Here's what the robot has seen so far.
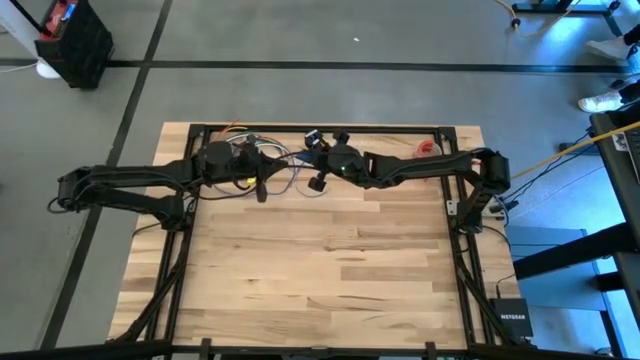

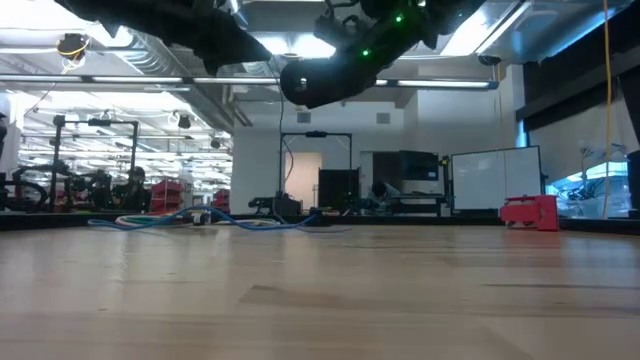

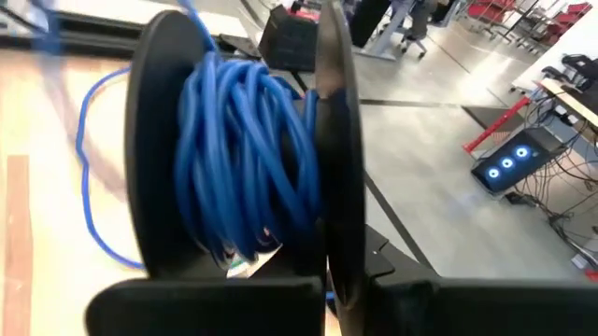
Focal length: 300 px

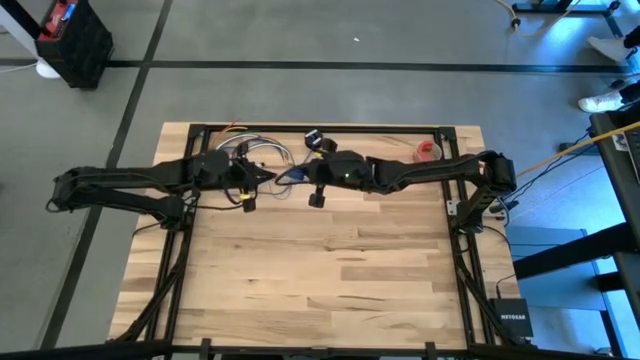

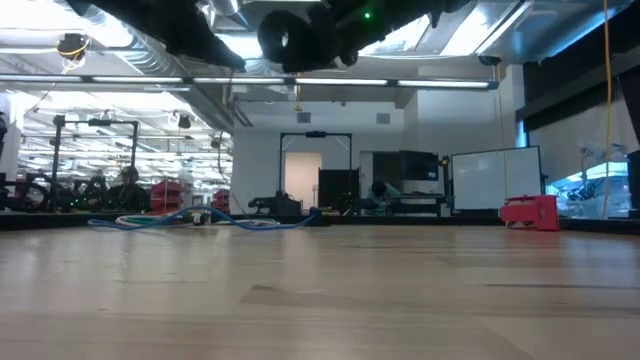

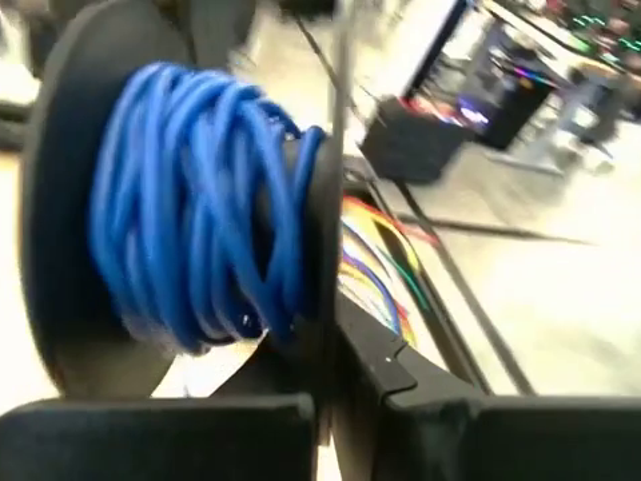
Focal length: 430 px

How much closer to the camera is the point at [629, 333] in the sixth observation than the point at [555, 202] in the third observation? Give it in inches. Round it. 16 inches
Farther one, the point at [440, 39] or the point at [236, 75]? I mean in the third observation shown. the point at [440, 39]
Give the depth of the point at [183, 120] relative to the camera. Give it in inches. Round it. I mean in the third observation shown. 3 inches
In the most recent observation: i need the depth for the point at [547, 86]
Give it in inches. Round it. 115 inches
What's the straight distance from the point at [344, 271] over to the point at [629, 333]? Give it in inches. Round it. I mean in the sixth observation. 87 inches
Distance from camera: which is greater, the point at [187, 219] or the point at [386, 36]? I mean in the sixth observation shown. the point at [386, 36]
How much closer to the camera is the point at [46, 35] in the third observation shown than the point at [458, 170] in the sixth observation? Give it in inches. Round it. 94 inches
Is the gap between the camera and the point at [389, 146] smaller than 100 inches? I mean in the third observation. yes
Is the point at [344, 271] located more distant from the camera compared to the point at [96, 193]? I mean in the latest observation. yes
